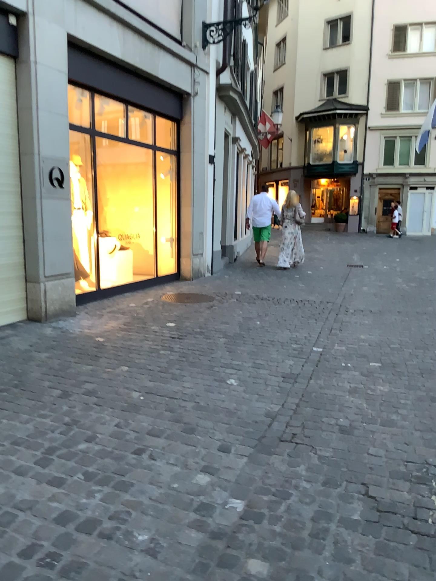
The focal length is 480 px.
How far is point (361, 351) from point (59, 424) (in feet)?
9.07

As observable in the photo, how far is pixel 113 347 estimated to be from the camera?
4449mm

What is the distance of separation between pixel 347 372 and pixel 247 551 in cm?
225

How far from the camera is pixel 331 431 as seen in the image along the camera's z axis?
2895 mm

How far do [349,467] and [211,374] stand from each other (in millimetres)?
1595

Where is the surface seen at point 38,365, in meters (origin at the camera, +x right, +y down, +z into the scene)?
(-1.44, 0.66, 3.90)

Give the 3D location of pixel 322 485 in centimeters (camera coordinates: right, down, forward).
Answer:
(51, 97, 232)

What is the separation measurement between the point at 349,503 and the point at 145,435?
1205mm

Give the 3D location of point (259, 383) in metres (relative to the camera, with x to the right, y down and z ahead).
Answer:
(0.32, 0.77, 3.71)

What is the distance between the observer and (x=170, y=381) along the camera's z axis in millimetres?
3699

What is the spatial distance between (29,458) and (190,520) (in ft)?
3.18

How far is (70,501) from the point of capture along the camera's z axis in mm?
2174

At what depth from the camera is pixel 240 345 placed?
4676mm

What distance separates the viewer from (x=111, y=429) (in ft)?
9.45

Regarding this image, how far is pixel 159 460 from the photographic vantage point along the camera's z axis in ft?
8.36

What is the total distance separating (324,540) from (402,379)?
2083mm

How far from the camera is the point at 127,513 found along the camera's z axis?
2113 millimetres

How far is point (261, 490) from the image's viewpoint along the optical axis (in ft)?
7.56
